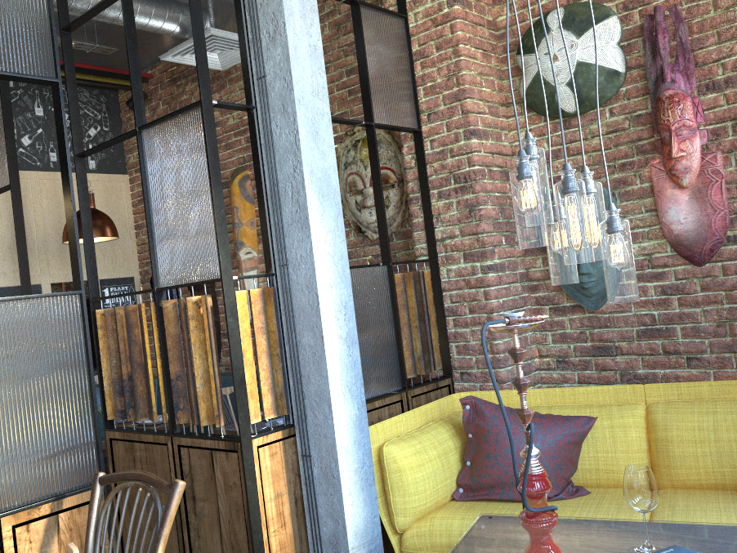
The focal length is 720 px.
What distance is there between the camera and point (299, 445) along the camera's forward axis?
278 cm

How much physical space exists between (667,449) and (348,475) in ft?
4.33

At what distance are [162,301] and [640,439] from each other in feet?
6.73

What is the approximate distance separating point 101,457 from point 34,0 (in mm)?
1431

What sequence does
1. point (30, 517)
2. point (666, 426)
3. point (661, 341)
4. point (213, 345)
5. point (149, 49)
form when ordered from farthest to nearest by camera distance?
point (149, 49)
point (661, 341)
point (666, 426)
point (213, 345)
point (30, 517)

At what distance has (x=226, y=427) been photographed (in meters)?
3.48

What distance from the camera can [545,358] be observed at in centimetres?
378

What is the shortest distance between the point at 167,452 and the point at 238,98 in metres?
2.97

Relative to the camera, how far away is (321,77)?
9.19 ft

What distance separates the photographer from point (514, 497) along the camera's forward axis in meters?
2.97

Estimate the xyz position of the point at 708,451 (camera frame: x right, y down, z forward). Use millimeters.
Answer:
(1328, 685, 2955)

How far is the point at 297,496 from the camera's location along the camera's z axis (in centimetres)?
279

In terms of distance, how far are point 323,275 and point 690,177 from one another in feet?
5.51

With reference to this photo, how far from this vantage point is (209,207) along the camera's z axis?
265cm

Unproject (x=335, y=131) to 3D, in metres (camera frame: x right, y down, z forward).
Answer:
(-0.21, -0.91, 4.54)

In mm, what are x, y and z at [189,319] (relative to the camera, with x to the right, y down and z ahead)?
(-689, 167, 2734)

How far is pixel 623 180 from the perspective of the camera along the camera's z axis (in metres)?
3.47

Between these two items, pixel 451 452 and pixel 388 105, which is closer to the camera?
pixel 451 452

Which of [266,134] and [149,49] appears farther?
[149,49]

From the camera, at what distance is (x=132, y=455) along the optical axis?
307 cm

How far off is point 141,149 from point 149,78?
10.4 ft

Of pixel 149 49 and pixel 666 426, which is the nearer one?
pixel 666 426

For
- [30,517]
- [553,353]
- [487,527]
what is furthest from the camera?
[553,353]
